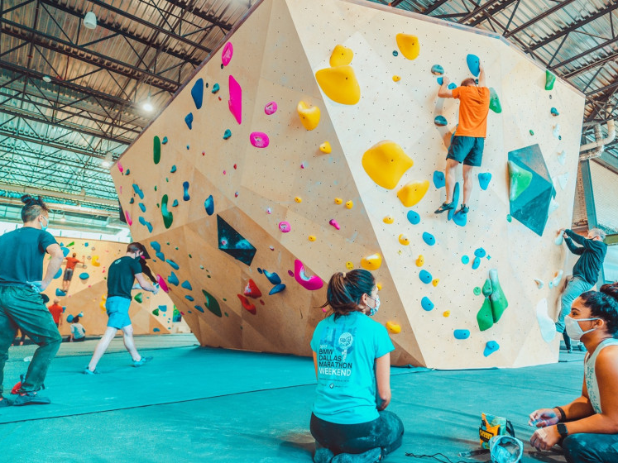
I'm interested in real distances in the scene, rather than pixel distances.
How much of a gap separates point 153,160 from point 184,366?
308 centimetres

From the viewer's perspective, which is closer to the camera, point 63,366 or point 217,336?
point 63,366

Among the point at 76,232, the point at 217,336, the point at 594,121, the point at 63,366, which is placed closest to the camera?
the point at 63,366

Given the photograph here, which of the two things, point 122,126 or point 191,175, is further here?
point 122,126

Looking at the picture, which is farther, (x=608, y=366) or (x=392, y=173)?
(x=392, y=173)

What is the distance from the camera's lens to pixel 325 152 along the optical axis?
3.96m

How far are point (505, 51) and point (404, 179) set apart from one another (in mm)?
2015

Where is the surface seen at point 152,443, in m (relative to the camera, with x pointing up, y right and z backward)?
(-0.96, -0.70, -1.93)

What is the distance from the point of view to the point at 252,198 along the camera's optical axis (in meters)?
4.58

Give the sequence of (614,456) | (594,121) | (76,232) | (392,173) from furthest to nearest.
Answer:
(76,232) > (594,121) > (392,173) > (614,456)

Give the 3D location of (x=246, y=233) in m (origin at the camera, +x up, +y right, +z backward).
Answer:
(-0.02, -0.72, -4.87)

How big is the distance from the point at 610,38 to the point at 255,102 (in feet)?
29.1

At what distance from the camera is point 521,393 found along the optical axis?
2845mm

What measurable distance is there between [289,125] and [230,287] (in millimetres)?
2556

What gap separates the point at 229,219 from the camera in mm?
4974

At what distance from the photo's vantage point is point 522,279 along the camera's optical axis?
4542 millimetres

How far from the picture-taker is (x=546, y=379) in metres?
3.42

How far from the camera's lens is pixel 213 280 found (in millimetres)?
5954

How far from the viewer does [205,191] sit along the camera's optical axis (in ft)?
17.1

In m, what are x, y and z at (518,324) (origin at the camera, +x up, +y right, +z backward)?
(-1.04, 2.34, -4.46)

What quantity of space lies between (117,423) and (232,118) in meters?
3.30

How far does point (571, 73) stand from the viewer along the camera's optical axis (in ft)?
33.1

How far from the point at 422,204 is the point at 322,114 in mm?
1307
